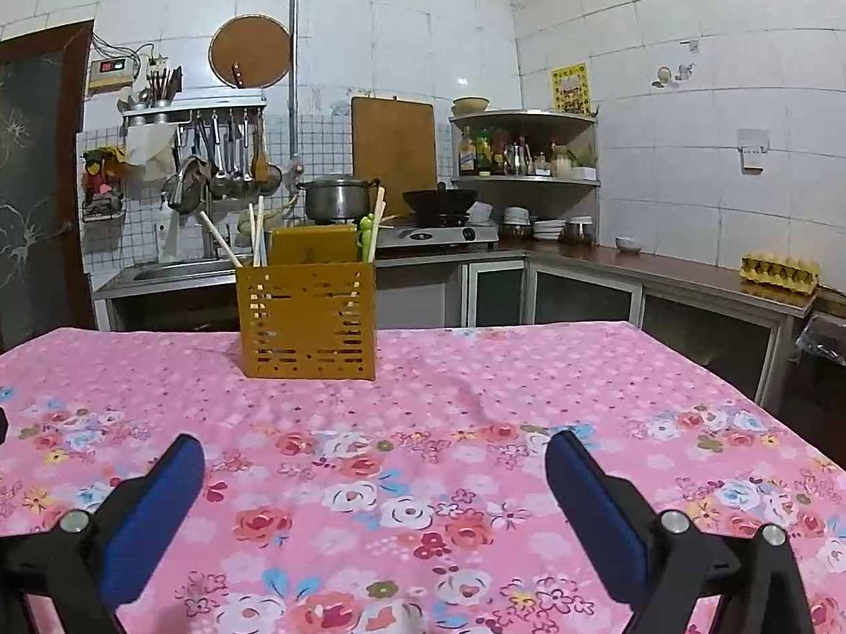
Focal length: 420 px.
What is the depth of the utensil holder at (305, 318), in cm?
47.0
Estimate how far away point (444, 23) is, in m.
1.81
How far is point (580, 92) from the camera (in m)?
1.72
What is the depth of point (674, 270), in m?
1.14
